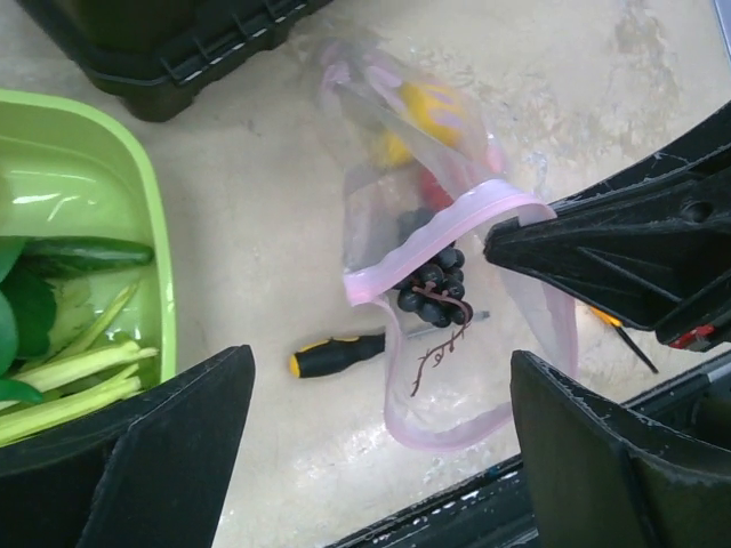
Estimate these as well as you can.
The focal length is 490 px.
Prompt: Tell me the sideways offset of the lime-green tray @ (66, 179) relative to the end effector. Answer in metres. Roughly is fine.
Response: 0.25 metres left.

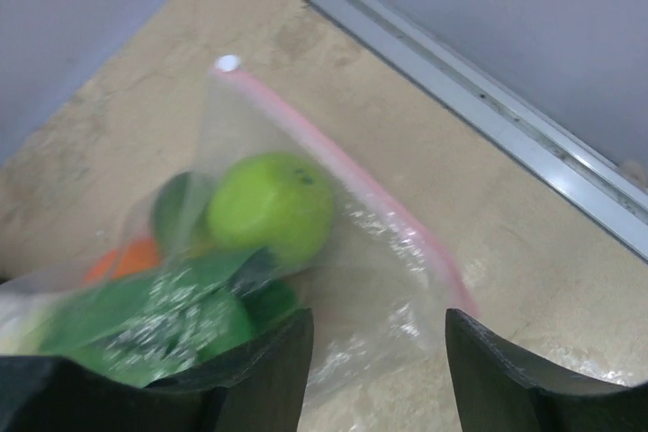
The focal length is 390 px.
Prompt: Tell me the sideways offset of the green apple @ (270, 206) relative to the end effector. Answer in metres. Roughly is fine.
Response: 0.06 metres left.

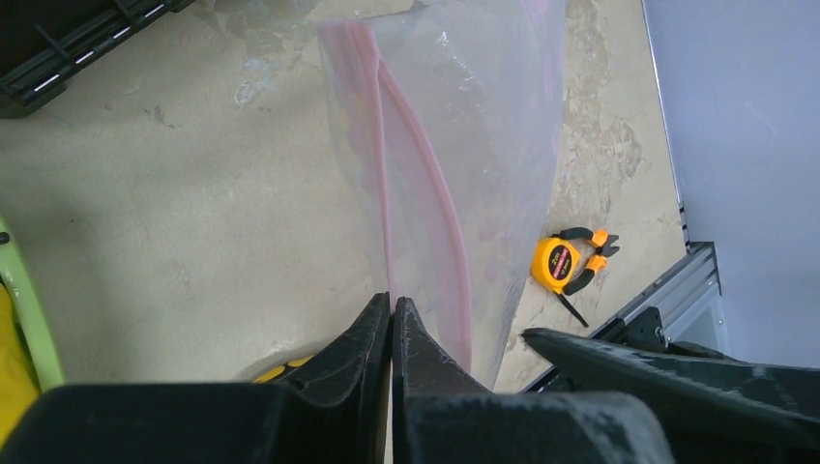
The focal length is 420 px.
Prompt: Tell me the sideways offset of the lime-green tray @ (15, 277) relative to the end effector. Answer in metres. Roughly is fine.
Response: 0.17 metres left.

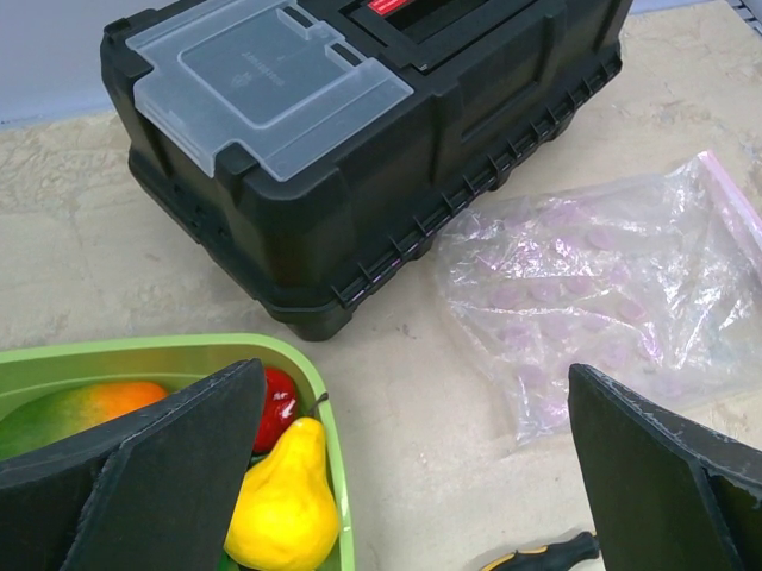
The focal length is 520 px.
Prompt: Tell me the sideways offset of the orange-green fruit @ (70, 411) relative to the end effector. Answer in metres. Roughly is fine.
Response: 0.25 metres left.

